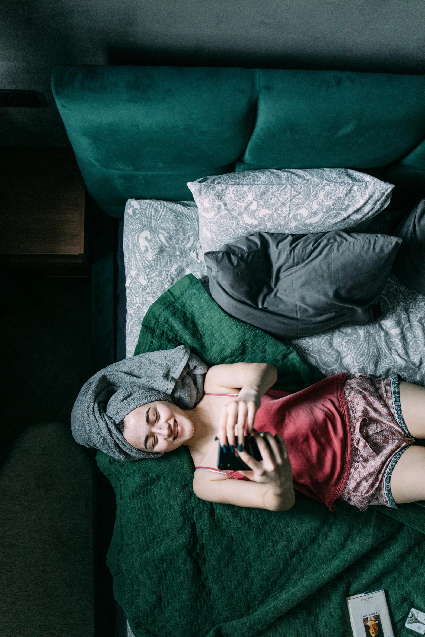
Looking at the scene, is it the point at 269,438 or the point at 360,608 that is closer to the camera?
the point at 269,438

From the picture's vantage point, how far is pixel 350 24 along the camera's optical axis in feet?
4.27

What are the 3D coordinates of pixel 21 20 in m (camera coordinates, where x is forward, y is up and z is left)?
(1.22, 0.96, 0.61)

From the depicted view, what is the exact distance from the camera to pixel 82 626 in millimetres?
1685

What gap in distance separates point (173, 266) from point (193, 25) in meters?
0.83

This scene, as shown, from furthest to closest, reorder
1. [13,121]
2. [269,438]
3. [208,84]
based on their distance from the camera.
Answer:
[13,121] → [208,84] → [269,438]

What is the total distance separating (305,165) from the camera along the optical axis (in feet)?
4.90

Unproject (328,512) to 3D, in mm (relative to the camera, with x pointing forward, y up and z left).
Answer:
(1385, -707, -425)

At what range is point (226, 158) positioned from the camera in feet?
4.72

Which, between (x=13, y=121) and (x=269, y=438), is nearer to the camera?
(x=269, y=438)

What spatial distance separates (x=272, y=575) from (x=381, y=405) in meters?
0.71

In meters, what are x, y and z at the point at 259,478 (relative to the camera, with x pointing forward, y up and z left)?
(1.07, -0.45, -0.13)

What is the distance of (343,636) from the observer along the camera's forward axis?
1269 millimetres

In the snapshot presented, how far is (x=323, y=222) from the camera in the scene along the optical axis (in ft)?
4.69

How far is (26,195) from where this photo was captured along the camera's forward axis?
164cm

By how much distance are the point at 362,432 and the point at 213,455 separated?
554mm

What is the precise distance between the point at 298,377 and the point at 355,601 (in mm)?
780

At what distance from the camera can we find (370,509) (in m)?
1.40

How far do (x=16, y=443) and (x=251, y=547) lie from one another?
4.09 ft

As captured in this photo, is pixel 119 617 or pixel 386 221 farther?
pixel 386 221

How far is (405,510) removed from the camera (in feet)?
4.52

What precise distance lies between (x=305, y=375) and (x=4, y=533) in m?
1.56

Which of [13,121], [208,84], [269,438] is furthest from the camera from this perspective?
[13,121]
